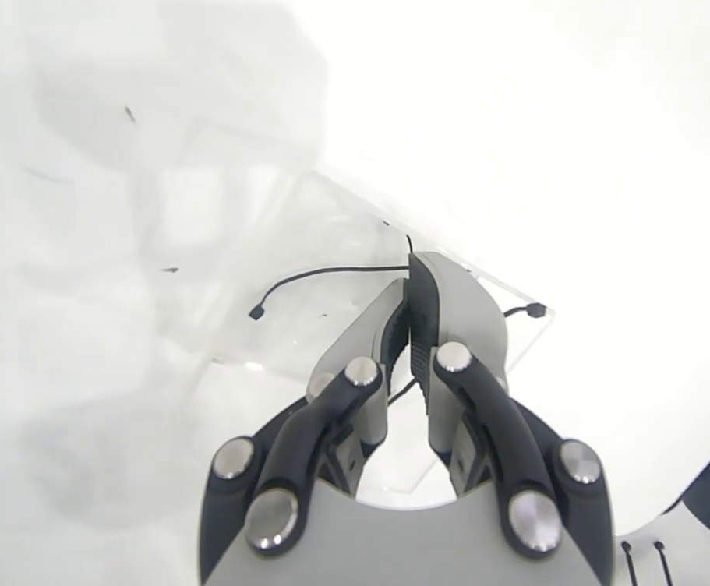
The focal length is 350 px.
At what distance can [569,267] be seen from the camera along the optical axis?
154 millimetres

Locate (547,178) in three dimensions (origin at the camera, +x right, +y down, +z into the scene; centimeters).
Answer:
(8.0, -4.7, 13.0)

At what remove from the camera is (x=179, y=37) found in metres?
0.097

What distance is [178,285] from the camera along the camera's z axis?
0.130 meters

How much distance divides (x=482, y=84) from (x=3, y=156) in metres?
0.139

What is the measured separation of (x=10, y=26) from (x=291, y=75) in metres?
0.063

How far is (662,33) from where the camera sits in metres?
0.106

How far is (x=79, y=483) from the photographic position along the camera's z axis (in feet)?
0.542

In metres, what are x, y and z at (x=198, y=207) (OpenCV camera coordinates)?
(-0.048, -0.028, 0.118)

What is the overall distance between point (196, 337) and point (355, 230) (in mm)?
72

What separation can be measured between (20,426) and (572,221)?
229 mm

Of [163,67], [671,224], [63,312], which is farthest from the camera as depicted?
[671,224]

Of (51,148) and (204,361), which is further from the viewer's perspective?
(204,361)

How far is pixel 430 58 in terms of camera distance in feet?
0.342

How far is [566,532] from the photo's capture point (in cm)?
5.6

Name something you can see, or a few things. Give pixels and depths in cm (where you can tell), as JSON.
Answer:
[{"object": "clear plastic plate", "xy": [326, 239]}, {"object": "black plastic zip tie", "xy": [326, 271]}, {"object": "white counter", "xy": [75, 395], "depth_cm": 14.5}]

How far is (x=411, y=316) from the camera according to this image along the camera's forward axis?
0.346 ft

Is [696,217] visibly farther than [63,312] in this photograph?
Yes
